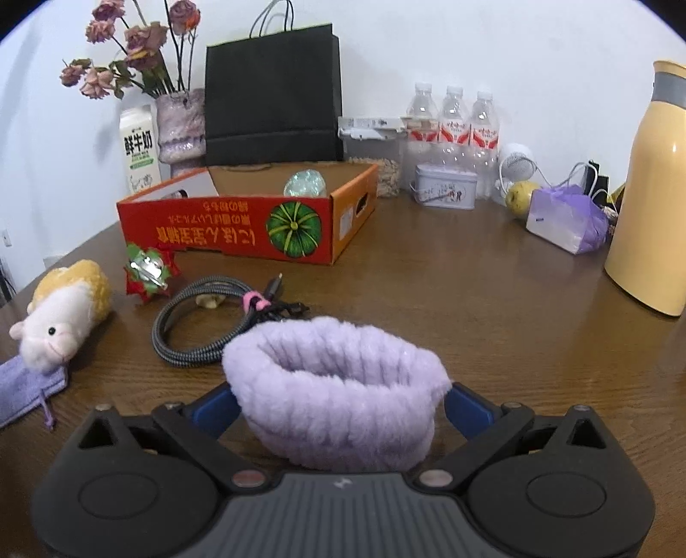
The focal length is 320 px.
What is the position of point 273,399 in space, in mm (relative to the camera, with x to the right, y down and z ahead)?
(-25, 32, 107)

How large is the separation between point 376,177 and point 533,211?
9.66 inches

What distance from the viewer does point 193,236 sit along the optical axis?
0.341m

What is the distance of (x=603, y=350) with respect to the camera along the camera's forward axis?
0.201m

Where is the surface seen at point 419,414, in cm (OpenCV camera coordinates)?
(2.7, 3.8, 10.9)

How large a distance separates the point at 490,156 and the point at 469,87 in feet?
0.513

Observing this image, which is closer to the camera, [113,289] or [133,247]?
[133,247]

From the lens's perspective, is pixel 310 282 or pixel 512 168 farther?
pixel 512 168

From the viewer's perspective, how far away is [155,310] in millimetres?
253

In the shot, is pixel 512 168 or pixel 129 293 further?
pixel 512 168

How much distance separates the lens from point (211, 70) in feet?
1.424

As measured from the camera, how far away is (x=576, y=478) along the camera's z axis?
0.150 ft

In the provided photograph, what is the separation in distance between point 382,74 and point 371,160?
206 mm

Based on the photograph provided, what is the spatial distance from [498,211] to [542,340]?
0.374 m

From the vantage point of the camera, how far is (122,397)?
0.169 meters

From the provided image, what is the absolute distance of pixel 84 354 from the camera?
20.1 cm

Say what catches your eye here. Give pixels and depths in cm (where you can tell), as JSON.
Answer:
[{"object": "red box", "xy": [223, 234], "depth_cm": 32.8}, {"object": "coiled cable", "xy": [193, 318]}, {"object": "black bag", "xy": [272, 95], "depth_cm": 45.7}, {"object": "white wall", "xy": [493, 52]}, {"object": "brown wood table", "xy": [429, 301], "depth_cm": 26.5}]

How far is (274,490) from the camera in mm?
52
